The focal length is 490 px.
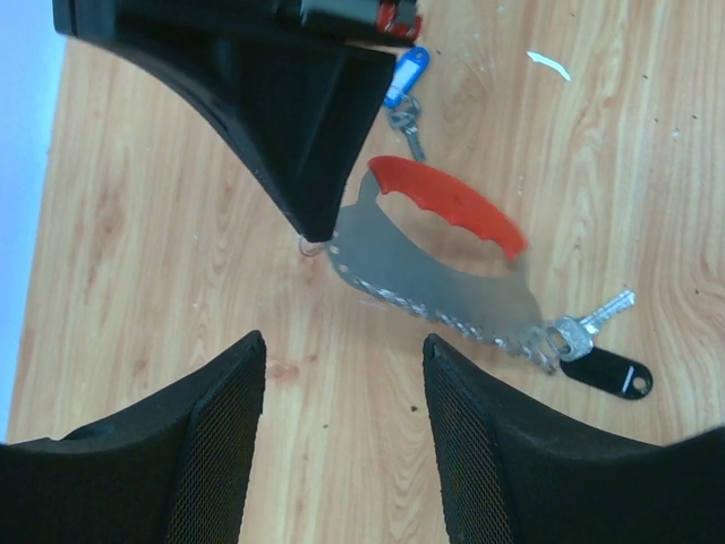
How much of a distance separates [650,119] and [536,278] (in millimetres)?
109

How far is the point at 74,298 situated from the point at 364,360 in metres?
0.384

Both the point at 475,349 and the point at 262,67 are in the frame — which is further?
the point at 475,349

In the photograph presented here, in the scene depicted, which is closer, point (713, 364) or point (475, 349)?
point (713, 364)

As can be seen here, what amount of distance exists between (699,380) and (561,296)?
80mm

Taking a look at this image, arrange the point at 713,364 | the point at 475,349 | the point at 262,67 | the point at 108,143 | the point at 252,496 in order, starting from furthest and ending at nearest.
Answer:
the point at 108,143, the point at 252,496, the point at 475,349, the point at 713,364, the point at 262,67

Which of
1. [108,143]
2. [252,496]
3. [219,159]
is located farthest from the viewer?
[108,143]

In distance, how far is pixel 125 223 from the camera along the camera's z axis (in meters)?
0.510

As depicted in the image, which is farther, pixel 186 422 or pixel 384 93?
pixel 384 93

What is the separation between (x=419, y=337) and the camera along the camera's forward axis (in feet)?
1.105

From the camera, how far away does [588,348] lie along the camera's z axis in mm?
284

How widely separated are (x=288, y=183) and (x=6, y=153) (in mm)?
592

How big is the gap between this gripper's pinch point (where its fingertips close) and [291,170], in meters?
0.069

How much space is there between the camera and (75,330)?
1.765ft

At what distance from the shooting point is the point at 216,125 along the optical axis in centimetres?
16.8

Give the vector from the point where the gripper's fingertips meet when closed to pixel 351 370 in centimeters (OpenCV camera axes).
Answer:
(-0.1, 5.2, 21.1)

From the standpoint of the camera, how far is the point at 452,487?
0.109m

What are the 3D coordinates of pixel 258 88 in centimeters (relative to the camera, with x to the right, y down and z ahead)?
(-3.3, -5.8, 15.4)

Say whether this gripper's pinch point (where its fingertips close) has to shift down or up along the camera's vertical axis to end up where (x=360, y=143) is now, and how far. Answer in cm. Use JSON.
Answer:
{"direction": "up", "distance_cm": 7.1}

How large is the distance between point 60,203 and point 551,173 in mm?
556

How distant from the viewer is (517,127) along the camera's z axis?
0.318 m

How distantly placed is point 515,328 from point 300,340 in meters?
0.169

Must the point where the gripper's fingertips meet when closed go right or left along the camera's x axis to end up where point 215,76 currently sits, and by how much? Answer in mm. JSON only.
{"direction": "left", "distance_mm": 36}

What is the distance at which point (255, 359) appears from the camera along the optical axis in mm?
133

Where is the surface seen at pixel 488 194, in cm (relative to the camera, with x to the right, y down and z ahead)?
(8.2, -5.1, 32.3)

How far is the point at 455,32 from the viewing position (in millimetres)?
345

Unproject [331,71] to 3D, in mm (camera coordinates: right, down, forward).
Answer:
(-11, -68, 166)
